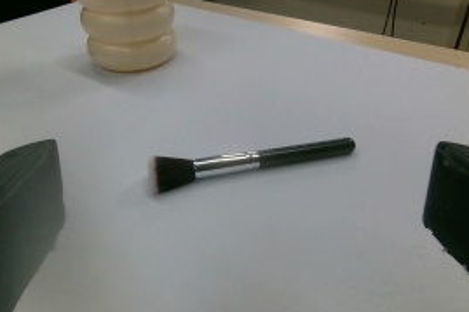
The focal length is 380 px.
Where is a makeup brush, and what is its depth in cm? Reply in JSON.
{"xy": [175, 171], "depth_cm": 25.3}
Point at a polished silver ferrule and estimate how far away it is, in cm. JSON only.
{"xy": [231, 162], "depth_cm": 26.1}
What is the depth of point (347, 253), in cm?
20.6
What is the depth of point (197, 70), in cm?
40.8
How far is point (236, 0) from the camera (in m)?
1.769
